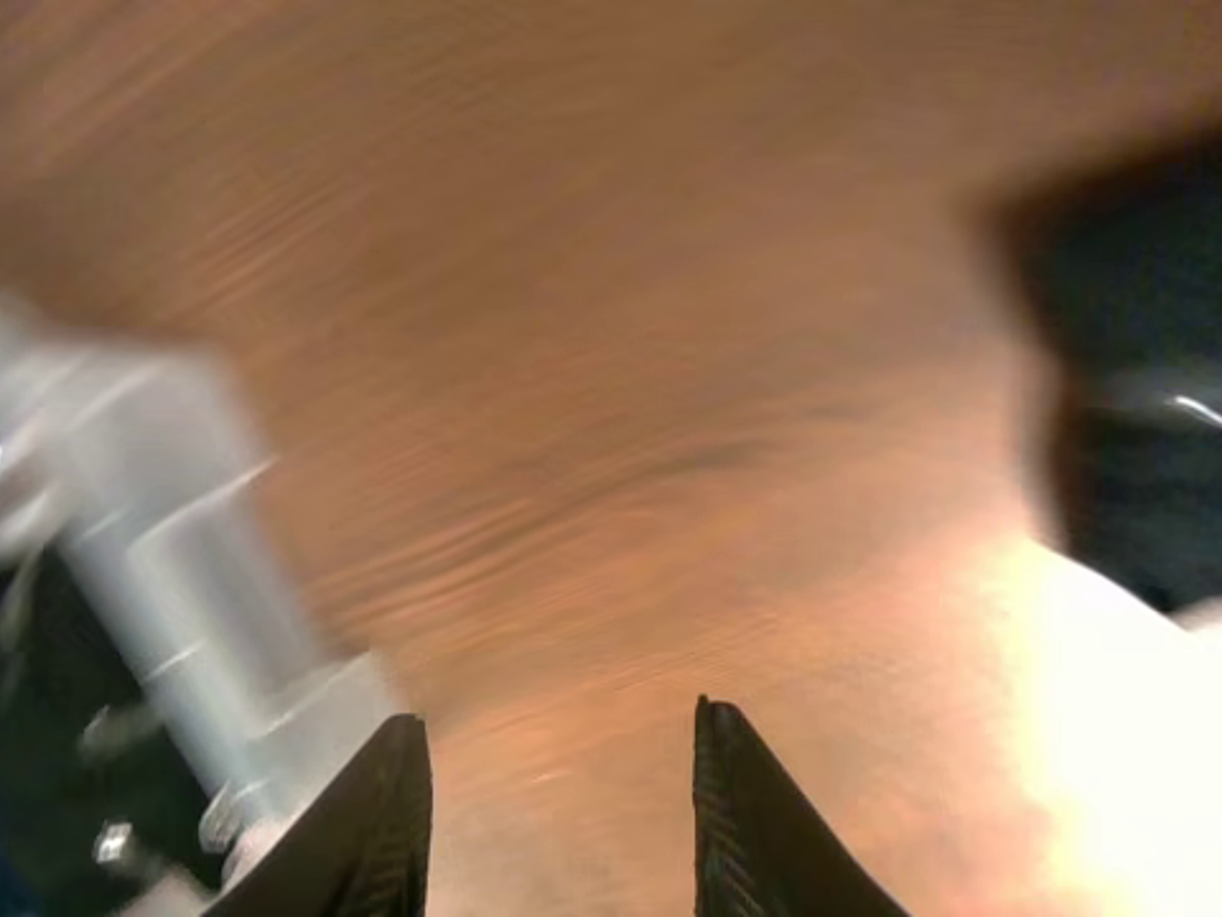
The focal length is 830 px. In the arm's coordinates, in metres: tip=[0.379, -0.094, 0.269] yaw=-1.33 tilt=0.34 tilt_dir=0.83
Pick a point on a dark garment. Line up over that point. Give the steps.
Dark garment: pixel (26, 689)
Where the gripper would land: (649, 442)
Offset right in the image ~ -0.297 m
Offset up in the image ~ -0.127 m
Image right, in the arm's axes = (cos(yaw), sin(yaw)) = (cos(-1.33), sin(-1.33)) = (0.238, -0.971)
Image up, in the arm's axes = (-sin(yaw), cos(yaw)) = (0.971, 0.238)
Move = offset right * image right + offset up * image up = -0.297 * (0.238, -0.971) + (-0.127) * (0.971, 0.238) = (-0.194, 0.258) m
New position = tip + move = (0.379, -0.094) + (-0.194, 0.258) = (0.185, 0.164) m
Distance to move = sqrt((-0.194)**2 + 0.258**2) = 0.323 m
Lined up before moving (within 0.02 m)? 0.323 >= 0.02, so no
